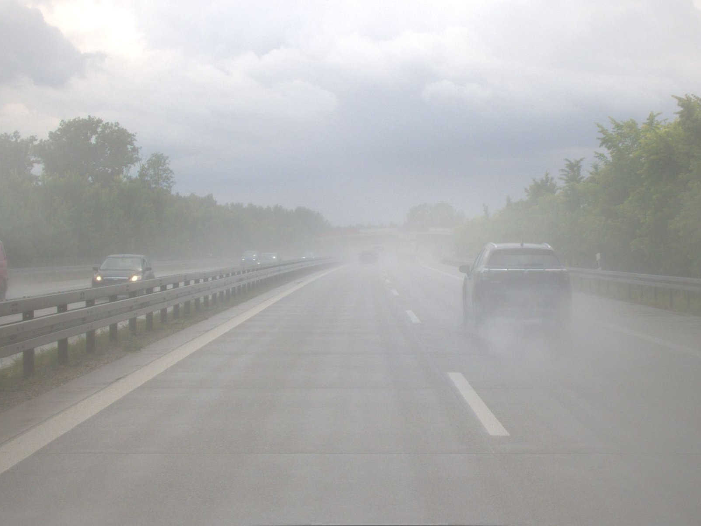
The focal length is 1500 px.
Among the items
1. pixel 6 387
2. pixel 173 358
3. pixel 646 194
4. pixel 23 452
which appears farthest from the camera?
pixel 646 194

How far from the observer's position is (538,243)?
24.7m

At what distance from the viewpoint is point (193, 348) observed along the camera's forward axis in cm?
2167

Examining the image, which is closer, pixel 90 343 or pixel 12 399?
pixel 12 399

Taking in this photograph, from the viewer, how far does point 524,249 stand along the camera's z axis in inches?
973

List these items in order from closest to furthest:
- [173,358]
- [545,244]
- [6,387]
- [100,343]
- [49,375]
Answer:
[6,387] → [49,375] → [173,358] → [100,343] → [545,244]

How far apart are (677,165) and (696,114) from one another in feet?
22.9

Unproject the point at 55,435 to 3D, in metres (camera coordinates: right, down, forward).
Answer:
(-2.34, 1.36, 11.98)

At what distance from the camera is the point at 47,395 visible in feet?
48.8

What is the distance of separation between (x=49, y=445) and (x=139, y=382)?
16.7ft

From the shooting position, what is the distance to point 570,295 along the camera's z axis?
24770 millimetres

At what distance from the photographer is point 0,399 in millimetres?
14730

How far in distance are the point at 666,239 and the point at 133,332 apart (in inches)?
1191

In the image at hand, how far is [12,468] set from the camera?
10.2m

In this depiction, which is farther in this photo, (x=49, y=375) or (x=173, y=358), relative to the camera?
(x=173, y=358)

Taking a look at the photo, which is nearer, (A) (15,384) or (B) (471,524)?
(B) (471,524)

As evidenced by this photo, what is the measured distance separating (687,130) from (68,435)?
4277 centimetres

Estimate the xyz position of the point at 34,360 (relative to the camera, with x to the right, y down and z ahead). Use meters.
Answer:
(-4.41, 1.35, 21.01)

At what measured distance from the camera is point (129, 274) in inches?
2029

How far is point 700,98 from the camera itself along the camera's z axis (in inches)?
1820

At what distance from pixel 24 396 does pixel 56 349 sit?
6.18m

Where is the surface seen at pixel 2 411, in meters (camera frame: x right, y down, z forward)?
(-3.19, 1.35, 13.84)

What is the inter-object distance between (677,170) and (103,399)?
41.0 metres
